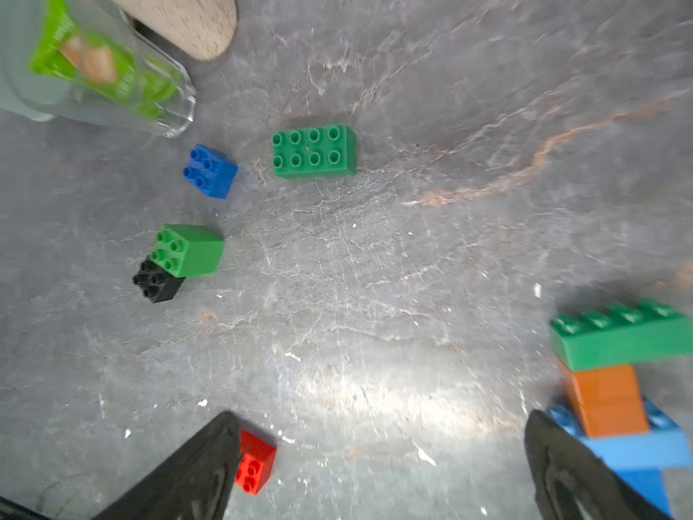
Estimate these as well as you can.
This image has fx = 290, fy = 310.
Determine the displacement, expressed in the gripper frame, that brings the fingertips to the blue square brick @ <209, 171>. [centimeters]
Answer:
15.1 cm left / 3.9 cm up / 19.3 cm forward
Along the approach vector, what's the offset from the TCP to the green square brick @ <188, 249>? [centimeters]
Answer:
Roughly 15.5 cm
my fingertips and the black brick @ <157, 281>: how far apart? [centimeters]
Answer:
Roughly 27.1 cm
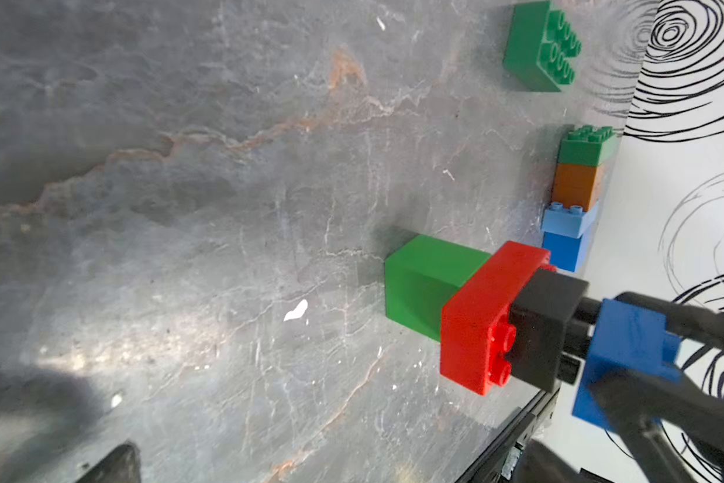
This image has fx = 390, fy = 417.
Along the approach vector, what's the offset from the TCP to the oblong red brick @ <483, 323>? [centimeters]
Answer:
Roughly 5.0 cm
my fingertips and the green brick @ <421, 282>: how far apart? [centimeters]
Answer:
Roughly 9.5 cm
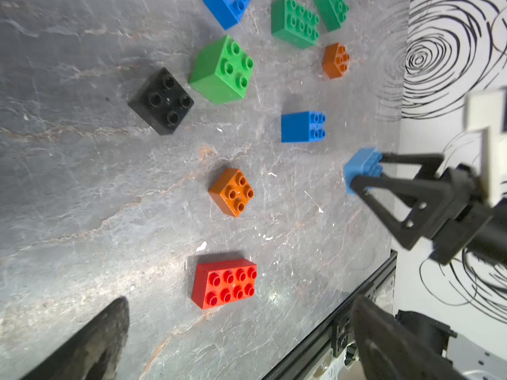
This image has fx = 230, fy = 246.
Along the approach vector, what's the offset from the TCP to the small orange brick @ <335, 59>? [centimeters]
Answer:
Roughly 29.8 cm
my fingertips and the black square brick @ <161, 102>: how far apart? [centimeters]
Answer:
Roughly 12.6 cm
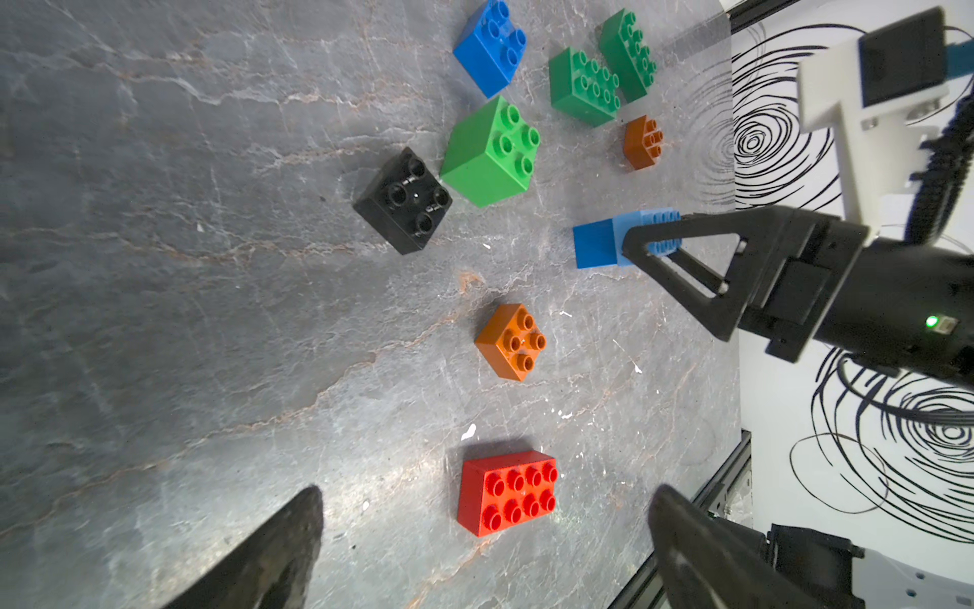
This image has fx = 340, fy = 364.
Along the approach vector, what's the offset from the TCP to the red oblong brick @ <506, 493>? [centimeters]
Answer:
Roughly 6.5 cm
